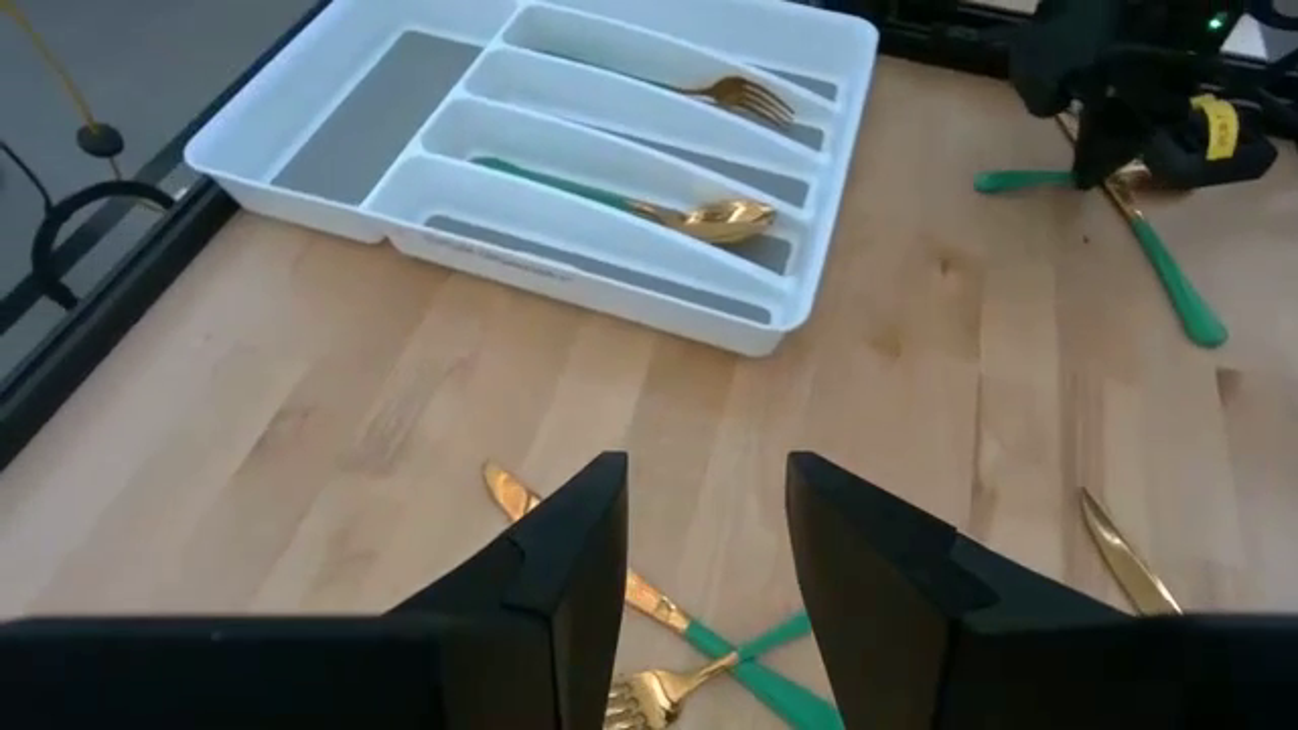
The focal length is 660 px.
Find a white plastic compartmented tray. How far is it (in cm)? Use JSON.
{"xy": [412, 88], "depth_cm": 50.0}
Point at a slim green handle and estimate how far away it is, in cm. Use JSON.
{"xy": [1205, 331], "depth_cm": 40.7}
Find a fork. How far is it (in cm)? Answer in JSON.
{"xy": [645, 696], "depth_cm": 29.4}
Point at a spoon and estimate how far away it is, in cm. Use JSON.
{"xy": [723, 222], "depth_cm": 41.0}
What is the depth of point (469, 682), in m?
0.04
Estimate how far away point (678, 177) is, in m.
0.43
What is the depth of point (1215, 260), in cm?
44.4
